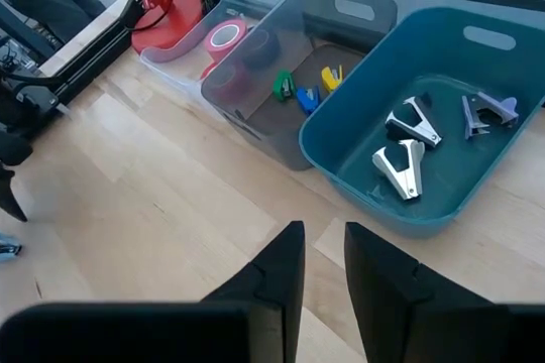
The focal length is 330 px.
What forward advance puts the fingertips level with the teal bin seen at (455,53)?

About 25.9 centimeters.

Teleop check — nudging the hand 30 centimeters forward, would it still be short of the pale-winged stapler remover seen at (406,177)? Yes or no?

No.

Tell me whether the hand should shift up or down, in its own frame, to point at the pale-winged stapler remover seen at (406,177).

To aim directly at the pale-winged stapler remover seen at (406,177), the end effector must shift, in its own frame, down.

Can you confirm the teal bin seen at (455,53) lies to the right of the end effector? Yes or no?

Yes.

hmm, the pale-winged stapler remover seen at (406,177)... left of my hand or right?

For the pale-winged stapler remover seen at (406,177), it's right.

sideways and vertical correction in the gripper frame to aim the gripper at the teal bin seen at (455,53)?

In the gripper frame, pointing the fingers straight at the teal bin seen at (455,53) calls for a shift of 15.1 centimeters right and 5.9 centimeters up.

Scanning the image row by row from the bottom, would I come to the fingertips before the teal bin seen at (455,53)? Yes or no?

Yes.

